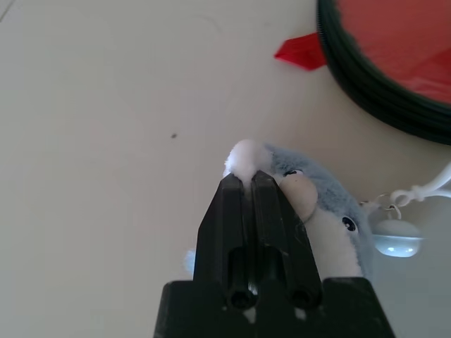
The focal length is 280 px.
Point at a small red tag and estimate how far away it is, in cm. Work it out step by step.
Pixel: (303, 52)
Opposite edges: (283, 60), (321, 47)
Size in pixels = sqrt((321 - 283)**2 + (60 - 47)**2) = 40 px
Physical size ~ 2.6 cm
Depth = focal length * physical size / size in pixels = 280 * 2.6 / 40 = 18.2 cm
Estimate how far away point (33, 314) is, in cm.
19.4
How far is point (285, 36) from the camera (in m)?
0.199
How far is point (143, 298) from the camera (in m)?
0.174
